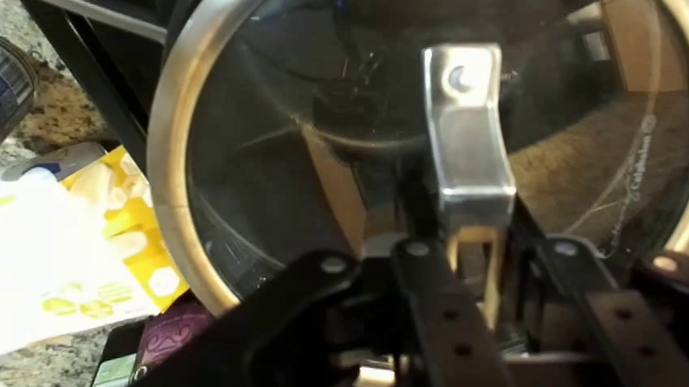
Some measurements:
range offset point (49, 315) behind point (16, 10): 3.0 inches
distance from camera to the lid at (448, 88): 6.2 inches
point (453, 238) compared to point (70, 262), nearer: point (453, 238)
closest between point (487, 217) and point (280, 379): point (280, 379)
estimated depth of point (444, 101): 6.2 inches
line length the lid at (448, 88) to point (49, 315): 15.2 inches
